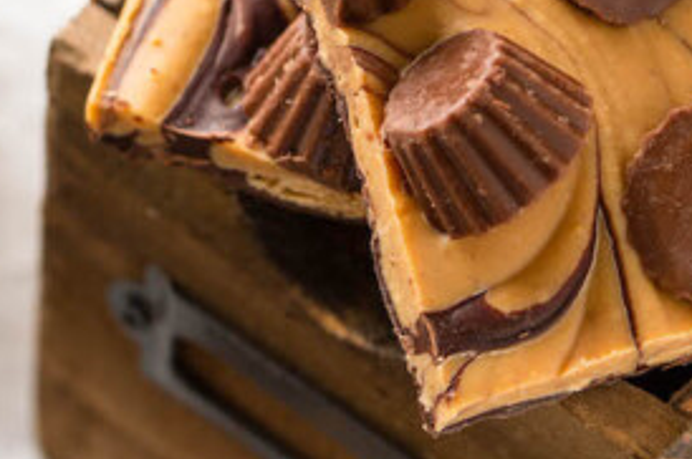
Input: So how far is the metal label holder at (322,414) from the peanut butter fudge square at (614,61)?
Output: around 3.0 inches
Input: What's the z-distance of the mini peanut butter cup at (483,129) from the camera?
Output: around 18.6 inches
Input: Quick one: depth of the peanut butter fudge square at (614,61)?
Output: around 19.6 inches
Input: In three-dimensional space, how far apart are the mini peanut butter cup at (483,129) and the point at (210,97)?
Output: around 1.9 inches
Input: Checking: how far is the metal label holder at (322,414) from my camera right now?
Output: around 21.4 inches
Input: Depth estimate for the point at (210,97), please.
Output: around 20.0 inches
